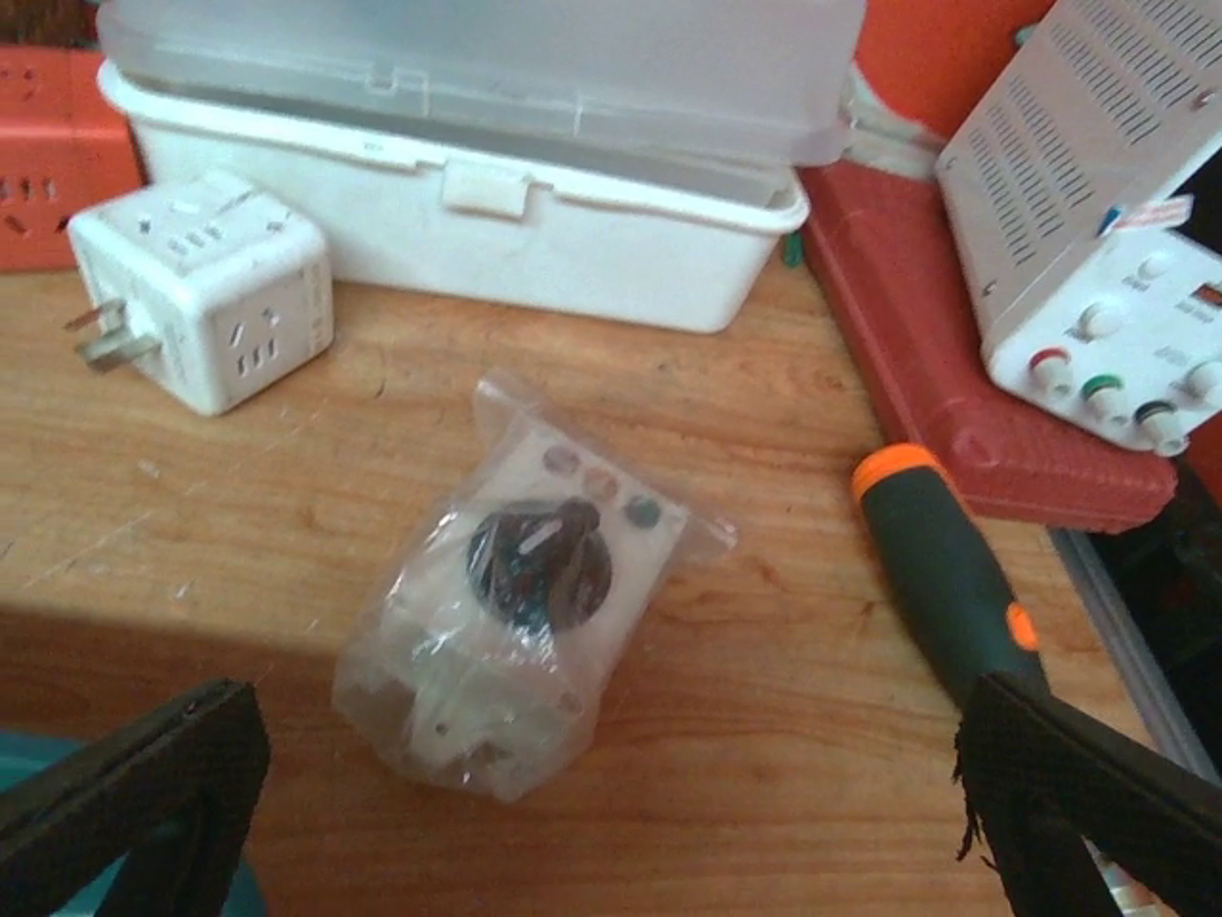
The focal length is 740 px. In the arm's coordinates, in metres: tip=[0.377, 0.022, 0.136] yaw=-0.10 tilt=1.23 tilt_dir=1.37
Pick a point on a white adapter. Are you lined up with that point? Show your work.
White adapter: pixel (205, 276)
Going straight down, the gripper lands at: (489, 912)
Offset right in the picture ≈ -0.111 m
Offset up in the picture ≈ 0.148 m
Picture right, in the arm's axes = (cos(yaw), sin(yaw)) = (cos(-0.10), sin(-0.10)) = (0.995, -0.100)
Picture up, in the arm's axes = (-sin(yaw), cos(yaw)) = (0.100, 0.995)
Move = offset right × picture right + offset up × picture up = -0.111 × (0.995, -0.100) + 0.148 × (0.100, 0.995) = (-0.096, 0.158) m
Target = tip + move = (0.377, 0.022) + (-0.096, 0.158) = (0.281, 0.180) m
Distance to move = √((-0.096)² + 0.158²) = 0.185 m
Lined up (within 0.02 m)? 0.185 ≥ 0.02, so no
